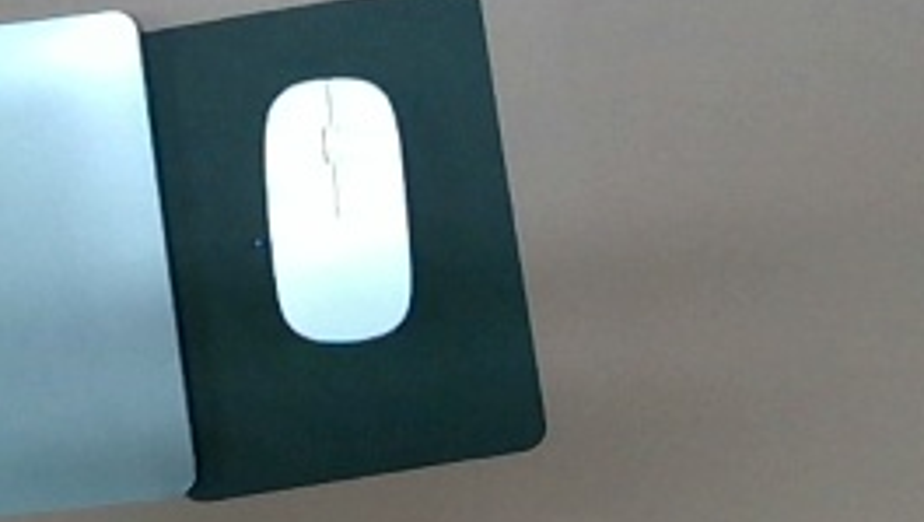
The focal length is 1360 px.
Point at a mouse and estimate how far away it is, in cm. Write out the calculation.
Pixel: (337, 197)
Edge pixels: (326, 77), (348, 343)
Span in the image = √((348 − 326)² + (343 − 77)²) = 267 px
True span ≈ 11.5 cm
Distance from the camera = focal length × true span ÷ span in the image = 1360 × 11.5 ÷ 267 = 58.6 cm
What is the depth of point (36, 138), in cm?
57.1
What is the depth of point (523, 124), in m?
0.584
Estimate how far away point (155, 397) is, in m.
0.579
